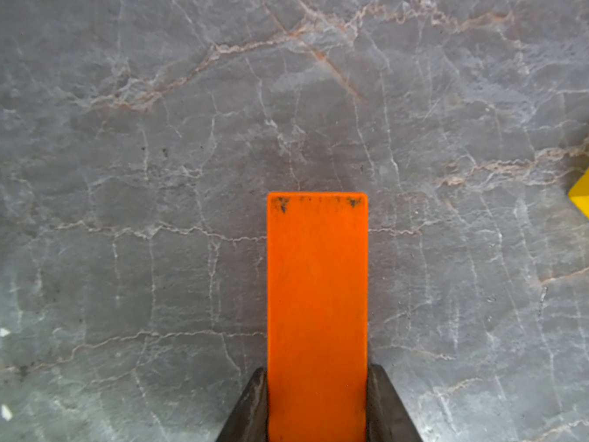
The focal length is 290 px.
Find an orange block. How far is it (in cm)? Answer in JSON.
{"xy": [327, 251], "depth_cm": 7.6}
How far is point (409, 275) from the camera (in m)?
0.093
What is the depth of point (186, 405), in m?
0.092
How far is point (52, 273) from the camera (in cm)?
9.0
